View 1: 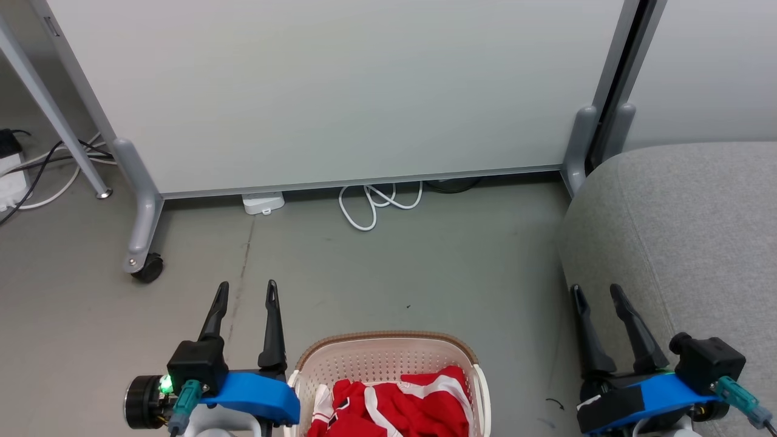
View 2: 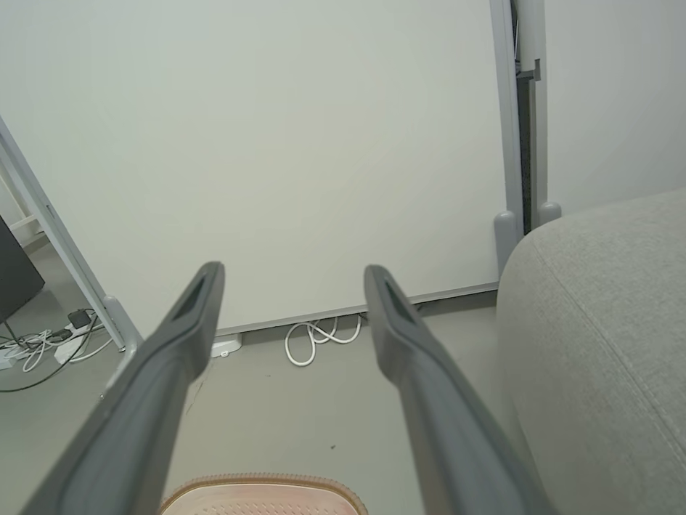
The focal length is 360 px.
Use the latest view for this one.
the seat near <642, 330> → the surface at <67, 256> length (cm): 123.6
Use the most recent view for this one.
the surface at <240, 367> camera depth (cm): 87.8
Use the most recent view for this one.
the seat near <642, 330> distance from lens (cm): 29.2
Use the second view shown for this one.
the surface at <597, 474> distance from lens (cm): 27.5
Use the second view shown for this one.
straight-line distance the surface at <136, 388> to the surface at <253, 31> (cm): 67.6
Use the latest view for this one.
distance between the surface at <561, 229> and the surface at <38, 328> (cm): 196.6
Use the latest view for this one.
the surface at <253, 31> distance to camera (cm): 58.7
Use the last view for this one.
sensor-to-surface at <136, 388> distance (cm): 6.3
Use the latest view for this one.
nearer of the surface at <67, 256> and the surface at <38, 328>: surface at <67, 256>
